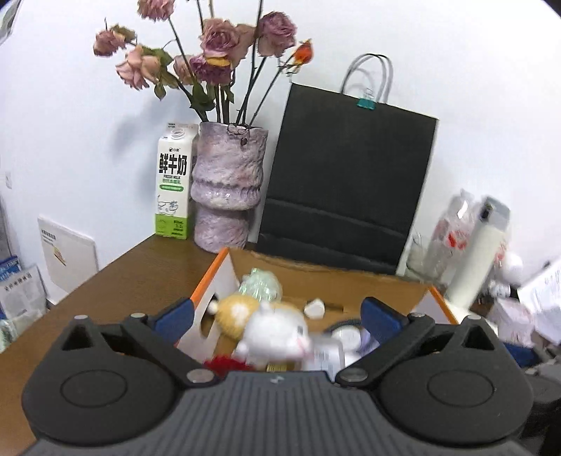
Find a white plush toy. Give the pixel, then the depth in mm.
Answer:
(277, 333), 207 mm

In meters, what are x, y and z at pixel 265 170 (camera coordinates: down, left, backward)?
(-0.127, 0.024, -0.505)

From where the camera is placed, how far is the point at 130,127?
559 mm

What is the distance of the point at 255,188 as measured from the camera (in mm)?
468

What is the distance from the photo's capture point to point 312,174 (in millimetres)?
419

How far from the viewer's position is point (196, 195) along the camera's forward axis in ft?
1.47

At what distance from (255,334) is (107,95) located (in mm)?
732

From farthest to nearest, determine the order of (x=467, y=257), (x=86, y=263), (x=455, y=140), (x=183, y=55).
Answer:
1. (x=86, y=263)
2. (x=455, y=140)
3. (x=467, y=257)
4. (x=183, y=55)

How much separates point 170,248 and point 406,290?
43.2cm

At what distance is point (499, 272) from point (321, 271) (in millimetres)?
476

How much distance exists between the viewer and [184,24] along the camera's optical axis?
432mm

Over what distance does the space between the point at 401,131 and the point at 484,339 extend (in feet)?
1.24

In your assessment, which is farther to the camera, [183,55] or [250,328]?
[183,55]

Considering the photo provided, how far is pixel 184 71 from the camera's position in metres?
0.39

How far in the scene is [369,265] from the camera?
1.451 feet

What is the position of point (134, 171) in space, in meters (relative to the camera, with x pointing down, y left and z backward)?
(-0.169, 0.380, -0.601)

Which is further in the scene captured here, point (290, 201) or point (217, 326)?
point (290, 201)

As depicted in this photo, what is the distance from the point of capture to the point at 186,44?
1.479ft
